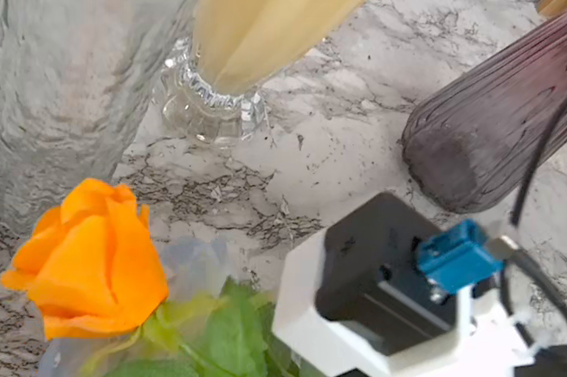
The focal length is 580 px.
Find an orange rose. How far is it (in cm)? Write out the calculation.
Pixel: (89, 273)
Edges: (46, 212), (140, 325)
Size in pixels = sqrt((140 - 46)^2 + (325 - 212)^2) = 147 px
Physical size: about 5.0 cm
Distance = focal length * physical size / size in pixels = 580 * 5.0 / 147 = 19.7 cm
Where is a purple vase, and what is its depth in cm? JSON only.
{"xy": [475, 126], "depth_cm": 42.5}
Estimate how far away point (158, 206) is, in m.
0.385
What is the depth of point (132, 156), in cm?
39.4
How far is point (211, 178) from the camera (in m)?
0.412
